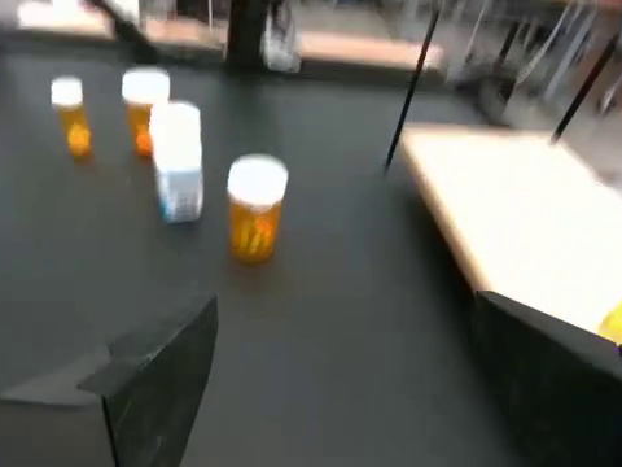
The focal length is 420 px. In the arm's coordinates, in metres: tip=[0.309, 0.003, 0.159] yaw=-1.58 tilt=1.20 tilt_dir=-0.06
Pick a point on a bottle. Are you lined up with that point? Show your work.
Bottle: pixel (176, 116)
Spot straight below the gripper: below the picture
Gap right in the picture ≈ -0.106 m
Gap up in the picture ≈ 0.250 m
Picture right, in the arm's axes = (cos(yaw), sin(yaw)) = (cos(-1.58), sin(-1.58)) = (-0.009, -1.000)
Picture up, in the arm's axes = (-sin(yaw), cos(yaw)) = (1.000, -0.009)
Move = gap right * picture right + gap up * picture up = -0.106 * (-0.009, -1.000) + 0.250 * (1.000, -0.009) = (0.251, 0.104) m
Target = tip + move = (0.309, 0.003) + (0.251, 0.104) = (0.560, 0.107) m
Length of the move = sqrt(0.251^2 + 0.104^2) = 0.272 m
Lined up (within 0.02 m)? 0.272 >= 0.02, so no
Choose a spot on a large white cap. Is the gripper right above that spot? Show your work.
Large white cap: pixel (64, 90)
Spot straight below the gripper: below the picture
Gap right in the picture ≈ -0.227 m
Gap up in the picture ≈ 0.312 m
Picture right, in the arm's axes = (cos(yaw), sin(yaw)) = (cos(-1.58), sin(-1.58)) = (-0.009, -1.000)
Picture up, in the arm's axes = (-sin(yaw), cos(yaw)) = (1.000, -0.009)
Move = gap right * picture right + gap up * picture up = -0.227 * (-0.009, -1.000) + 0.312 * (1.000, -0.009) = (0.314, 0.224) m
Target = tip + move = (0.309, 0.003) + (0.314, 0.224) = (0.623, 0.227) m
Length of the move = sqrt(0.314^2 + 0.224^2) = 0.386 m
Lined up (within 0.02 m)? 0.386 >= 0.02, so no
